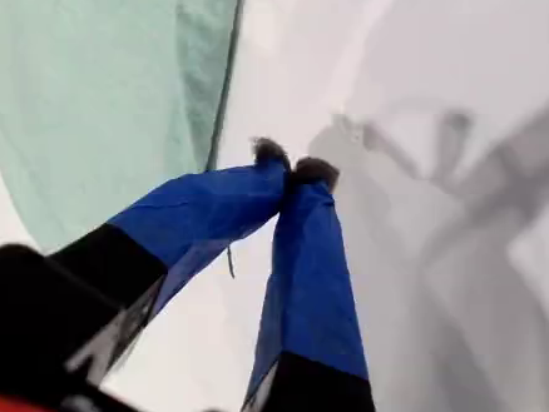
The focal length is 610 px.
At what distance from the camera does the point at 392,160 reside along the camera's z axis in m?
0.15

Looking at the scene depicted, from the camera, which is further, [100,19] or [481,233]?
[100,19]

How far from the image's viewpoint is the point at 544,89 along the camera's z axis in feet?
0.40

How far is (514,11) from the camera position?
0.12m

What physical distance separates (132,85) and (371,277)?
10.2 centimetres

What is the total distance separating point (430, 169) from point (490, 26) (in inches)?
1.31

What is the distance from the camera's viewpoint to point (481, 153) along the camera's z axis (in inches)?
5.30

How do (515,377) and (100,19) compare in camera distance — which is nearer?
(515,377)

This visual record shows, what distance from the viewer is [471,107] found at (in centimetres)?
13.4

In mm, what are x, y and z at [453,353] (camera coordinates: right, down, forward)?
(45, 37, 152)

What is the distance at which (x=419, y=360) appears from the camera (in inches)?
6.28

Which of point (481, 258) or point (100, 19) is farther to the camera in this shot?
point (100, 19)

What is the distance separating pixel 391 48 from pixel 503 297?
0.206ft

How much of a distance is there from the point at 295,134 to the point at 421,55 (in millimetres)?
43

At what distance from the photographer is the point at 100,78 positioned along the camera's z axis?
0.21m

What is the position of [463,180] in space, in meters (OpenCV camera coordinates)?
(0.043, -0.006, 0.139)

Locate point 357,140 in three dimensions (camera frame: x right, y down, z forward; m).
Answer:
(0.021, -0.016, 0.155)

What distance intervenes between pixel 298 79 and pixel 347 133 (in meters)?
0.02

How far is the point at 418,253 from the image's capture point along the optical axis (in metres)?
0.15

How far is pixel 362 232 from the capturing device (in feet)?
0.53
